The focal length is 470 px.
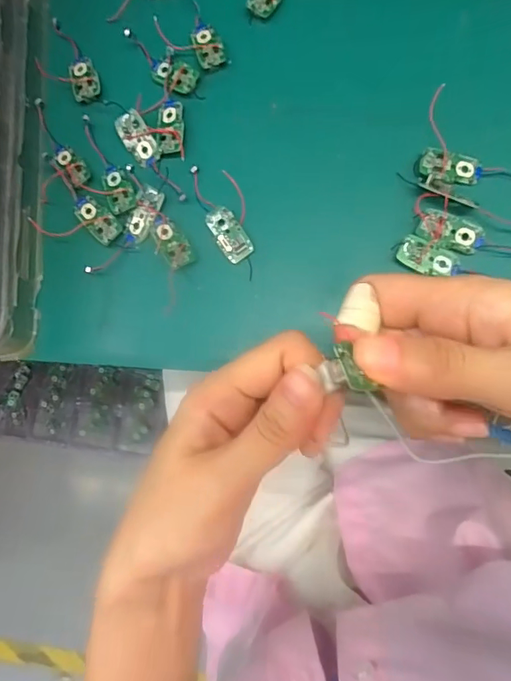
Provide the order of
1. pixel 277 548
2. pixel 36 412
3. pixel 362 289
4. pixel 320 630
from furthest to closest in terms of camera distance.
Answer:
pixel 36 412 > pixel 277 548 > pixel 320 630 > pixel 362 289

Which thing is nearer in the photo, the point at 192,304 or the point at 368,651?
the point at 368,651

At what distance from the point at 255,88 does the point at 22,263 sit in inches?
7.81

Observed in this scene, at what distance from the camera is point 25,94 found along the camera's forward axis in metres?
0.326

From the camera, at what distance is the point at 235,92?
322mm

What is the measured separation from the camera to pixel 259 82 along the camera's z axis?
321mm

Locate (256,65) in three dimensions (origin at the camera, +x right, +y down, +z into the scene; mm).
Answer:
(1, -188, 321)

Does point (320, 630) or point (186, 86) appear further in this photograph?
point (186, 86)

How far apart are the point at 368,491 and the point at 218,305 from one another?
0.217 meters

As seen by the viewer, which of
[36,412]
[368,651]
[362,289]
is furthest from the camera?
[36,412]

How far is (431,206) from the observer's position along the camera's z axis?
28.8cm

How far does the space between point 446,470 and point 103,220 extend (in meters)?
0.329

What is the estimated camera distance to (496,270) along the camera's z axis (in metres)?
0.288

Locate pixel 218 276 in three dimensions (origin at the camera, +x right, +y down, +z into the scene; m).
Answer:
(-0.024, -0.042, 0.309)

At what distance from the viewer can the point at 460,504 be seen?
360 millimetres

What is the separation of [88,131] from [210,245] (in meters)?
0.121

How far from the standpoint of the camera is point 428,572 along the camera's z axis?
1.073ft

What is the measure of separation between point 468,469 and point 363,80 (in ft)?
0.987

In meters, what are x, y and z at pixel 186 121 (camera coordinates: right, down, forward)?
(-0.047, -0.148, 0.319)

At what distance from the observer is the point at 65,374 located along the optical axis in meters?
1.007

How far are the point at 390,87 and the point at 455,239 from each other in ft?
0.370

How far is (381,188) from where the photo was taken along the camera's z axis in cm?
30.6

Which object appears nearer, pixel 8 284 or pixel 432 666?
pixel 432 666
